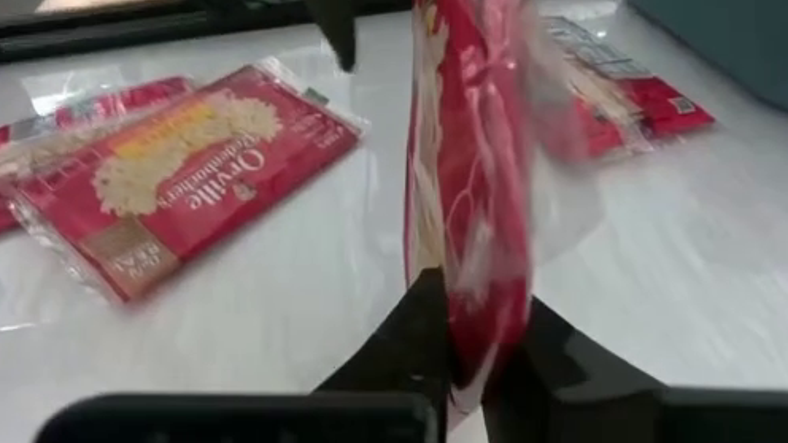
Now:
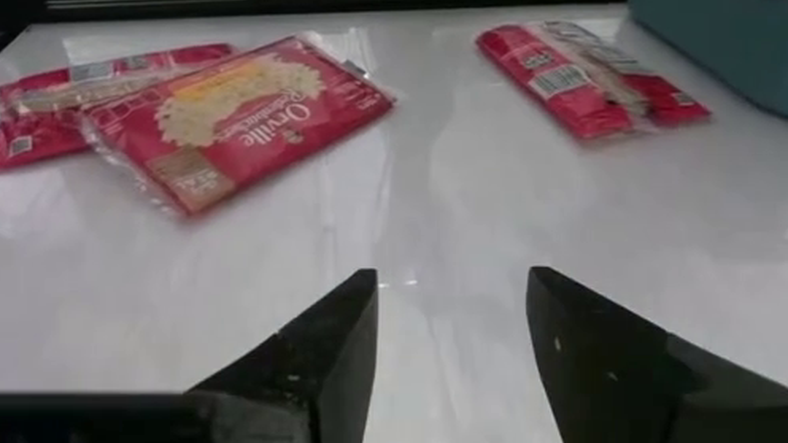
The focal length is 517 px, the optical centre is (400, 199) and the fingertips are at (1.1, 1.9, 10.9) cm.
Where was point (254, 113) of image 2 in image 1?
[203, 166]
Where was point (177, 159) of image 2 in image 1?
[115, 233]
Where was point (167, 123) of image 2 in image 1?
[106, 189]
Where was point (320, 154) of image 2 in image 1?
[277, 207]
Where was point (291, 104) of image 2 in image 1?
[244, 150]
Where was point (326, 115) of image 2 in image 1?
[282, 160]
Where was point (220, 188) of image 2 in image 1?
[161, 265]
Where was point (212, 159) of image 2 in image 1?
[154, 230]
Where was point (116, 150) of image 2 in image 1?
[49, 228]
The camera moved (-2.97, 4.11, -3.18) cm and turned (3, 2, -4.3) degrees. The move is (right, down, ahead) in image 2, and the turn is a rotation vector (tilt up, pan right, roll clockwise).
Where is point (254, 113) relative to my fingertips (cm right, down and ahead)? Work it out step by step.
Same point in image 1: (203, 166)
Lens distortion: small
With the camera's turn undone = (203, 166) rotated by (-3, -2, 4.3) degrees = (185, 177)
Disparity in x = 185 - 254 = -69 px
Pixels from centre = 185 - 400 = -215 px
Depth = (focal length * move right - pixels from centre * move ahead) / disparity = (517 * (-2.97) - (-215) * (-3.18)) / (-69) = (-1535.49 - 683.7) / (-69) = -2219.19 / (-69) = 32.2 cm
Right of the camera = (x - centre x) * depth / focal length = (254 - 400) * 32.2 / 517 = -9.1 cm
Down from the camera = (y - centre y) * depth / focal length = (113 - 199) * 32.2 / 517 = -5.4 cm
Offset = (right, down, depth) - fingertips = (-9.1, -5.4, 32.2) - (1.1, 1.9, 10.9) = (-10.2, -7.3, 21.3) cm
If I closed now, would that point be between the fingertips? no
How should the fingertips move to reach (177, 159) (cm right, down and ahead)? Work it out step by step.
Same point in image 1: (115, 233)
Lens distortion: small
With the camera's turn undone = (115, 233) rotated by (-3, -2, 4.3) degrees = (87, 239)
Disparity in x = 87 - 177 = -90 px
Pixels from centre = 87 - 400 = -313 px
Depth = (focal length * move right - pixels from centre * move ahead) / disparity = (517 * (-2.97) - (-313) * (-3.18)) / (-90) = (-1535.49 - 995.34) / (-90) = -2530.83 / (-90) = 28.1 cm
Right of the camera = (x - centre x) * depth / focal length = (177 - 400) * 28.1 / 517 = -12.1 cm
Down from the camera = (y - centre y) * depth / focal length = (159 - 199) * 28.1 / 517 = -2.2 cm
Offset = (right, down, depth) - fingertips = (-12.1, -2.2, 28.1) - (1.1, 1.9, 10.9) = (-13.2, -4.1, 17.2) cm
If I closed now, would that point be between the fingertips? no
